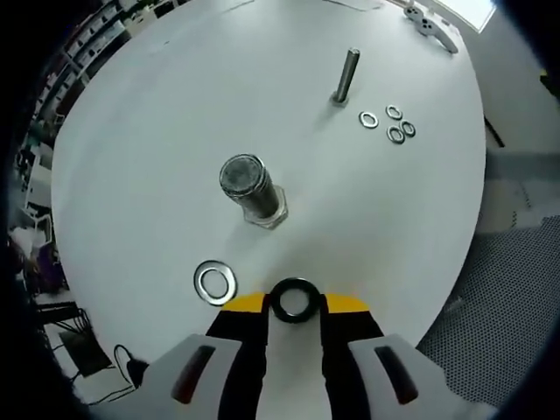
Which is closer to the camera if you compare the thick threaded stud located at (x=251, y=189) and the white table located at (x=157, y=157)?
the thick threaded stud
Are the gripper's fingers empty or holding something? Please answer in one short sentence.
The gripper's fingers are holding a dark ring between their tips.
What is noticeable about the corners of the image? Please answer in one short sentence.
The corners of the image are darkened, as is typical of a wide-angle lens.
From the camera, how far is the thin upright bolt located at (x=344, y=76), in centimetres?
11.1 centimeters
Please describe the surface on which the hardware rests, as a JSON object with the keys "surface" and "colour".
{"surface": "table", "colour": "white"}
